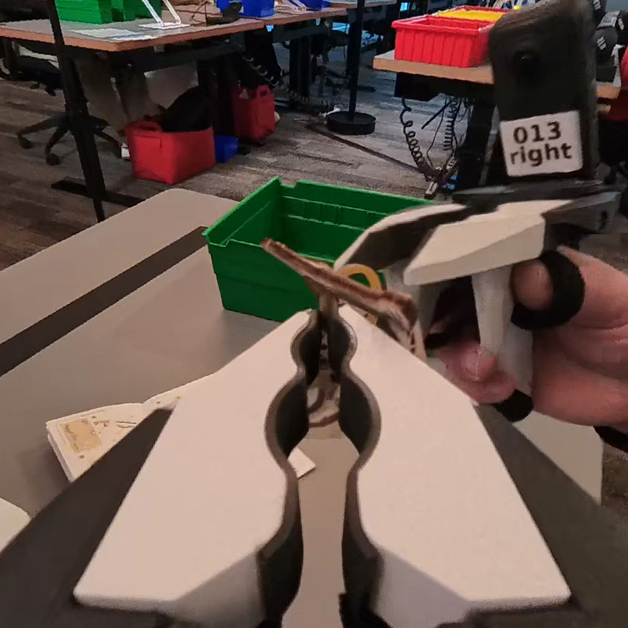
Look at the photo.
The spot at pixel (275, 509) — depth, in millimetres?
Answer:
73
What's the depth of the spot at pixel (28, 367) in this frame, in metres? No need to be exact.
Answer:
0.54
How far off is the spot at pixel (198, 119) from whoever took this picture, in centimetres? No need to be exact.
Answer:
296
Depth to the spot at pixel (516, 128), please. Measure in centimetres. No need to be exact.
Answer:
28
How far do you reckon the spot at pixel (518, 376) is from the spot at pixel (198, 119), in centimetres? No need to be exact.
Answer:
302
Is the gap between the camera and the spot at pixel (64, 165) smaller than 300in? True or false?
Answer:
True.
